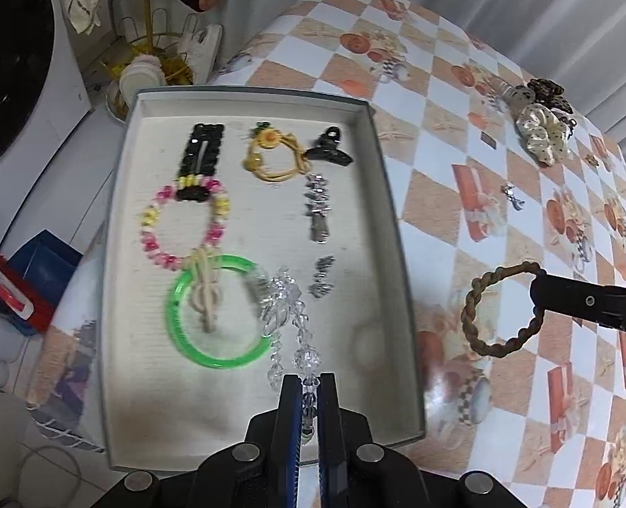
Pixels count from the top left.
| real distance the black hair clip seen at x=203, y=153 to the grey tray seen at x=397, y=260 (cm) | 17.7 |
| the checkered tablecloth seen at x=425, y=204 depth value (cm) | 32.3 |
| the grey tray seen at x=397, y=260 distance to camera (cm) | 25.6 |
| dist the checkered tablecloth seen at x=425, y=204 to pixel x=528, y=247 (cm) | 14.5 |
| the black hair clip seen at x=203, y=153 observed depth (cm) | 26.8 |
